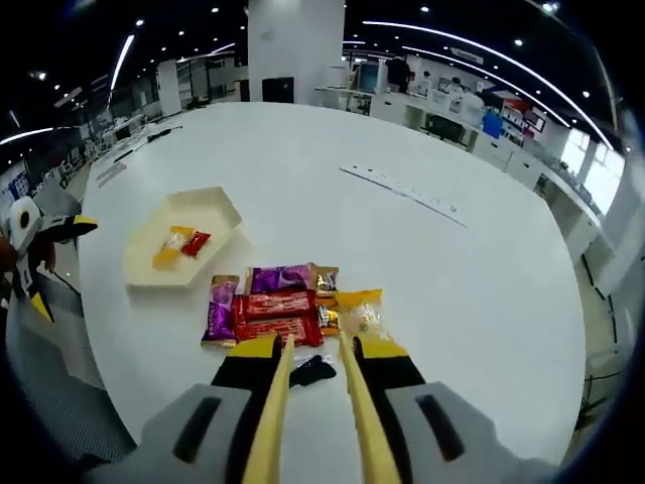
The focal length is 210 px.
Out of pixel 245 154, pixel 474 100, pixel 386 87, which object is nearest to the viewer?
pixel 245 154

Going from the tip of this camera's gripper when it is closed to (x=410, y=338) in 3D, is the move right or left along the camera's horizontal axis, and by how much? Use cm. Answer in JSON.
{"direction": "right", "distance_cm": 8.8}

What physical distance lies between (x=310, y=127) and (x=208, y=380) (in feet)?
2.492

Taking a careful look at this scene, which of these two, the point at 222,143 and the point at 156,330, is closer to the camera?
the point at 156,330

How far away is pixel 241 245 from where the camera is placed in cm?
28.2

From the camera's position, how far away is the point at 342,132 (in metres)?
0.645

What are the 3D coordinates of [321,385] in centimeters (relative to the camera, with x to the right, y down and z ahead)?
(0.3, 13.1, 16.6)

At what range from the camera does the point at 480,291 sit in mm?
235

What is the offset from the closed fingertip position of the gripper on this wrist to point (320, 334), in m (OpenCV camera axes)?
(-0.009, 0.032, 0.067)

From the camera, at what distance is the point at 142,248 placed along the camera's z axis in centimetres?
25.6

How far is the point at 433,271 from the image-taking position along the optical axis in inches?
10.27

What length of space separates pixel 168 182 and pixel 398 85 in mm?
3758

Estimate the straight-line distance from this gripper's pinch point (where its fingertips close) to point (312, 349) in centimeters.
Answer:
8.0

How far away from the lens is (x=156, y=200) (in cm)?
36.2

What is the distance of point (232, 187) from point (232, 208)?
0.122m

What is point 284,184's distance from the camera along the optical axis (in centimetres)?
39.6

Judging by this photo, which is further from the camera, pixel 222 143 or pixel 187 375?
pixel 222 143

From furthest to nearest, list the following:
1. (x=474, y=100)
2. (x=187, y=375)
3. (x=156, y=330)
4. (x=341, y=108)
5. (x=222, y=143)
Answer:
(x=341, y=108)
(x=474, y=100)
(x=222, y=143)
(x=156, y=330)
(x=187, y=375)

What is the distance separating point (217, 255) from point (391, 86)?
3544 mm

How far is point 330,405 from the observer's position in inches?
5.99

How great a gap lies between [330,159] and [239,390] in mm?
494

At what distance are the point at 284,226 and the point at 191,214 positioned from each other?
17.0cm

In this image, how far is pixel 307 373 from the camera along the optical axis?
16.8cm

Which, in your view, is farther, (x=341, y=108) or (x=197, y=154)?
(x=341, y=108)

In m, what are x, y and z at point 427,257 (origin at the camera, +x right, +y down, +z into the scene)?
(0.157, 0.019, 0.278)

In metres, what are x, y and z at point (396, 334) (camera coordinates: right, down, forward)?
(0.083, 0.097, 0.203)

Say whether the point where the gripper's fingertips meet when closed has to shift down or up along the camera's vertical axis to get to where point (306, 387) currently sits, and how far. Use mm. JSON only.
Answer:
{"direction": "down", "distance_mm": 77}
